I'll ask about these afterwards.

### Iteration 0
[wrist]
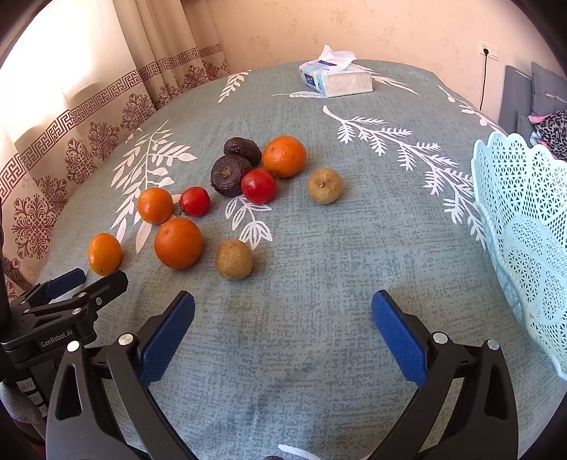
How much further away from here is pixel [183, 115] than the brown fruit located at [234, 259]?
Pixel [183, 115] is 279 millimetres farther back.
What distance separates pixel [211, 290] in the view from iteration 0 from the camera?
That's 140 millimetres.
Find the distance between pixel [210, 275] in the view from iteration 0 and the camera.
Looks like 148 millimetres.

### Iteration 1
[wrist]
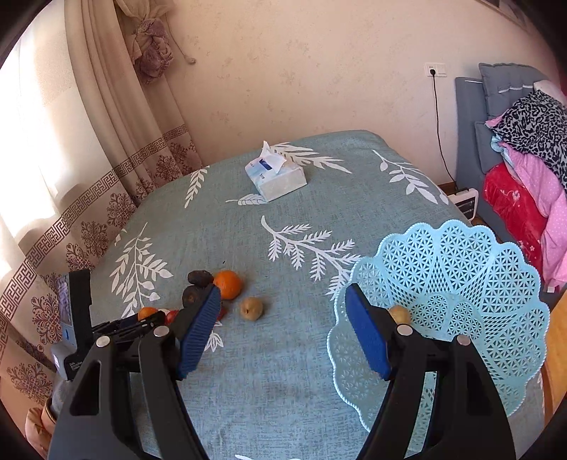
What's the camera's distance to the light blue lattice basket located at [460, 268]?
It's 178 millimetres away.
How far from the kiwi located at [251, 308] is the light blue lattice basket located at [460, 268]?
roughly 244 millimetres

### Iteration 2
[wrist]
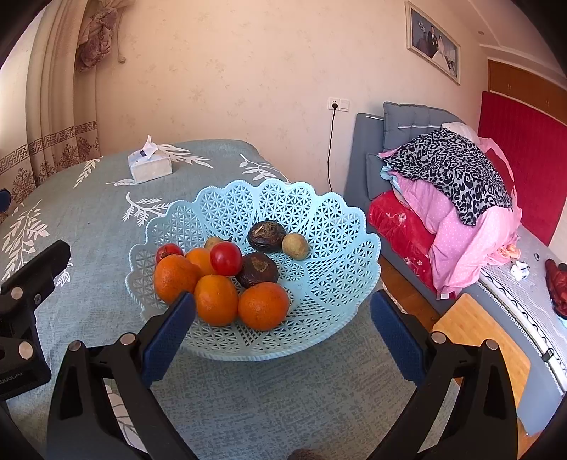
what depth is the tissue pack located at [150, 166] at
I'd estimate 394 millimetres.
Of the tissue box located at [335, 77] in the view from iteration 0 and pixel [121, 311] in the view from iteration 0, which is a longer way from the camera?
My answer is the tissue box located at [335, 77] in the view from iteration 0.
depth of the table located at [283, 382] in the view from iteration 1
I'd estimate 180 millimetres.
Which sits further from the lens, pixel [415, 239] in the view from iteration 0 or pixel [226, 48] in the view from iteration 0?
My answer is pixel [226, 48] in the view from iteration 0.
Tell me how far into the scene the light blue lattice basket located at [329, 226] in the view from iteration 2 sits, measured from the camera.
About 232 millimetres from the camera.
